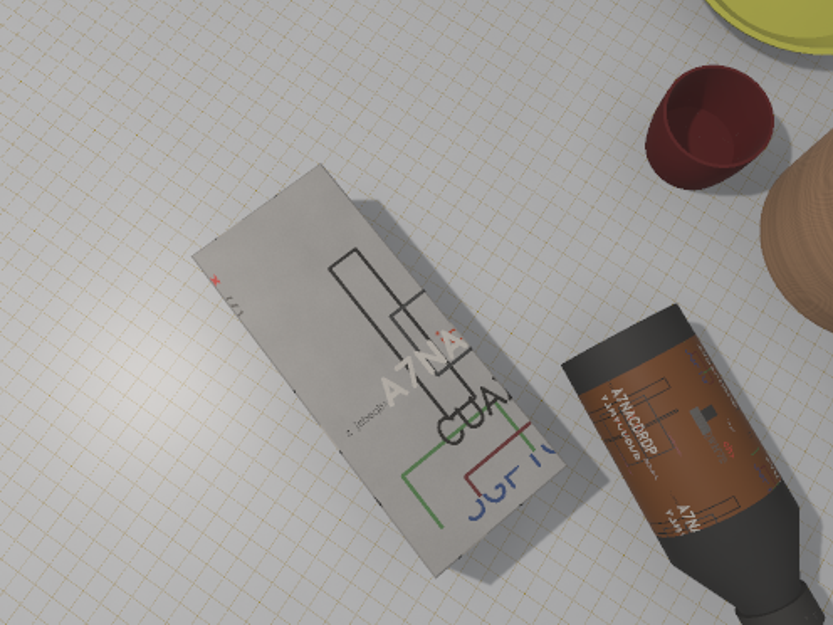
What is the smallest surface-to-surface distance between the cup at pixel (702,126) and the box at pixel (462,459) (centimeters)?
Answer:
13.1
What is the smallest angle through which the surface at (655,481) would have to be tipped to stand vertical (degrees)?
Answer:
37
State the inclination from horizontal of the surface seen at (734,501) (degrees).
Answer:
5
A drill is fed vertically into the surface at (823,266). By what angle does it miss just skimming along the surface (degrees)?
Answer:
2
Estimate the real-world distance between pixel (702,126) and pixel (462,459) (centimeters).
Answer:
21.0
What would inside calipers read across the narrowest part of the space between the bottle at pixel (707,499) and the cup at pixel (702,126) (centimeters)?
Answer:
6.5
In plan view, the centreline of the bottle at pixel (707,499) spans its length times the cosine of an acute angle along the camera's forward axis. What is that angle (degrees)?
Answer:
28
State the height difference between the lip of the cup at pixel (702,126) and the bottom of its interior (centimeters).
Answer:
3.3
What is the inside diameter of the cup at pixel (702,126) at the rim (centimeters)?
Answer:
4.8
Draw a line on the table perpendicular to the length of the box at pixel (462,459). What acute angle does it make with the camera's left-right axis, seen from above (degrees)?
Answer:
39
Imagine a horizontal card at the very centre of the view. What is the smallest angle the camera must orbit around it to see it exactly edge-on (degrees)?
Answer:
79
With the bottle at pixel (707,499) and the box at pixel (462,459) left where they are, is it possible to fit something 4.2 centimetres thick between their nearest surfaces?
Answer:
no
